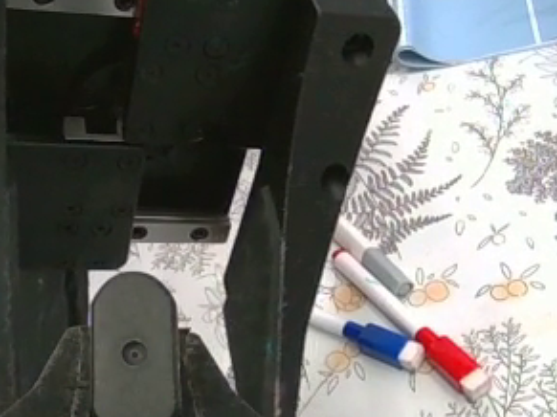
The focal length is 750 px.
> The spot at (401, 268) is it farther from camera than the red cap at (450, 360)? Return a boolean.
True
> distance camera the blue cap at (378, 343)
Around 14.6 inches.
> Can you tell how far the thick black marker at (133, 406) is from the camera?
About 3.8 inches.
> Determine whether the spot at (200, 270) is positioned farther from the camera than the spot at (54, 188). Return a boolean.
True
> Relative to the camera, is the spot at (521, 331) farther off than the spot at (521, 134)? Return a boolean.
False
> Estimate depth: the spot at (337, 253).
Estimated at 16.4 inches.
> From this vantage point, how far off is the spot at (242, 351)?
Approximately 8.2 inches.
